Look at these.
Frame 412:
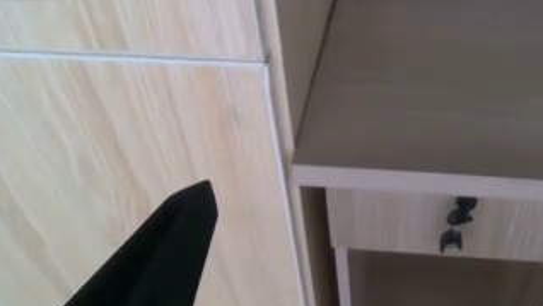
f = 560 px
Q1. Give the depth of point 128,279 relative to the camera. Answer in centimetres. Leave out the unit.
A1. 10.0

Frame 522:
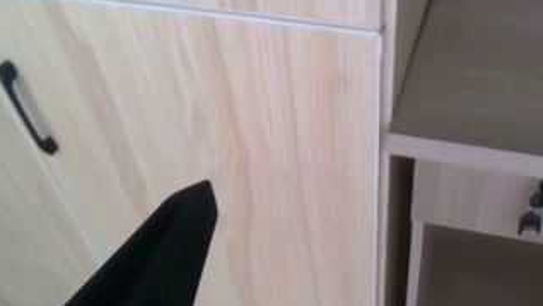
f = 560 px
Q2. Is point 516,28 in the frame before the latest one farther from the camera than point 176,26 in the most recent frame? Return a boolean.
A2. true

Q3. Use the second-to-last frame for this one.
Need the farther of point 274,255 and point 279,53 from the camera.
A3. point 274,255

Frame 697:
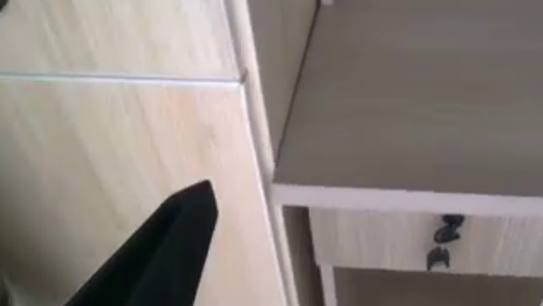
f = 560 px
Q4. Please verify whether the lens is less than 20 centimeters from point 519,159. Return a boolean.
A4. false

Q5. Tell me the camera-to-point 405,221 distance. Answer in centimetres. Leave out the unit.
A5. 51.8

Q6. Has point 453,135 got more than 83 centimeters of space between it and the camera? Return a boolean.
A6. false

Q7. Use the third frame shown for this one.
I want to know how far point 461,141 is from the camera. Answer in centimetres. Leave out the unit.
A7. 51.8

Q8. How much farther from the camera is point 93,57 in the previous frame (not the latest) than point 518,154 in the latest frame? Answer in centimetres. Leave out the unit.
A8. 10.5

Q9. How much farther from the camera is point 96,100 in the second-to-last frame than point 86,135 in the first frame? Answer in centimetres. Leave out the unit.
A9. 9.2

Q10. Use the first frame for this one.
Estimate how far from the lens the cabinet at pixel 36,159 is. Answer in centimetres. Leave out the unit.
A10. 58.3

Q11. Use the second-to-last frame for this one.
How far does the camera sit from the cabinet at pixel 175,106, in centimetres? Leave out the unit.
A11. 61.0

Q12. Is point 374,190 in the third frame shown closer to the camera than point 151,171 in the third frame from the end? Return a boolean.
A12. true

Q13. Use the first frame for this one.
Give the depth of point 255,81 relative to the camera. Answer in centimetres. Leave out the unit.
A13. 47.0

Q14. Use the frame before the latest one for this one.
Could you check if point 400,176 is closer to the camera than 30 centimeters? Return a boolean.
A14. false

